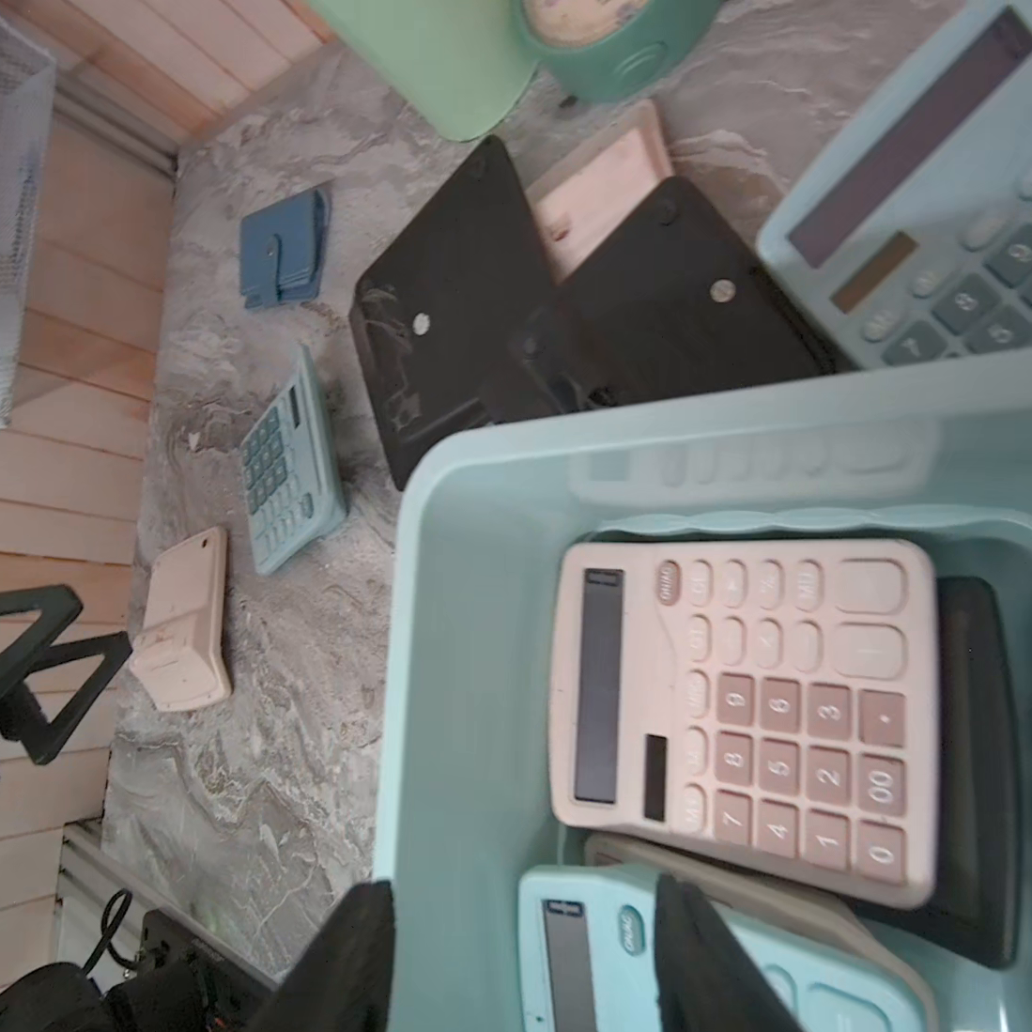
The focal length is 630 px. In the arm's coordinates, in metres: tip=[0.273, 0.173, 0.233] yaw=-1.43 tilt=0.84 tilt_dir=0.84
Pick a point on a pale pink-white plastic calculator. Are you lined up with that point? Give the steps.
Pale pink-white plastic calculator: at (743, 737)
Going straight down, the gripper lands at: (805, 762)
Gap right in the image: about -0.022 m
Gap up in the image: about 0.007 m
Image right, in the arm's axes = (cos(yaw), sin(yaw)) = (cos(-1.43), sin(-1.43)) = (0.140, -0.990)
Image up, in the arm's axes = (-sin(yaw), cos(yaw)) = (0.990, 0.140)
Move = gap right * image right + gap up * image up = -0.022 * (0.140, -0.990) + 0.007 * (0.990, 0.140) = (0.004, 0.023) m
Target = tip + move = (0.273, 0.173) + (0.004, 0.023) = (0.277, 0.196) m
Distance to move = sqrt(0.004^2 + 0.023^2) = 0.023 m
Lined up (within 0.02 m)? 0.023 >= 0.02, so no
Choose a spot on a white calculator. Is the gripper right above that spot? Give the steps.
White calculator: at (1018, 150)
Going straight down, the gripper lands at: (805, 762)
Gap right in the image: about 0.081 m
Gap up in the image: about 0.211 m
Image right, in the arm's axes = (cos(yaw), sin(yaw)) = (cos(-1.43), sin(-1.43)) = (0.140, -0.990)
Image up, in the arm's axes = (-sin(yaw), cos(yaw)) = (0.990, 0.140)
Move = gap right * image right + gap up * image up = 0.081 * (0.140, -0.990) + 0.211 * (0.990, 0.140) = (0.220, -0.051) m
Target = tip + move = (0.273, 0.173) + (0.220, -0.051) = (0.493, 0.122) m
Distance to move = sqrt(0.220^2 + (-0.051)^2) = 0.226 m
Lined up (within 0.02 m)? 0.226 >= 0.02, so no
